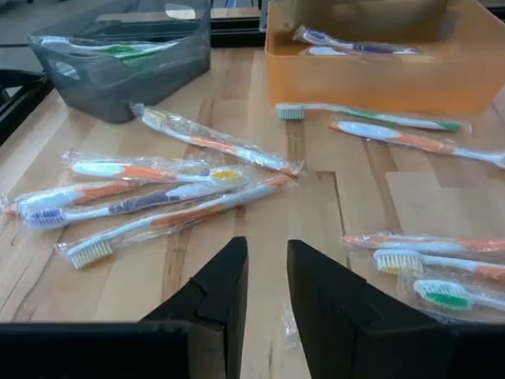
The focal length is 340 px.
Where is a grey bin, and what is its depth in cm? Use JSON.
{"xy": [124, 63], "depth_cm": 36.8}
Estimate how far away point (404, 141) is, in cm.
33.1
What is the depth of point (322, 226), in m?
0.269
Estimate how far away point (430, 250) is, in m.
0.244
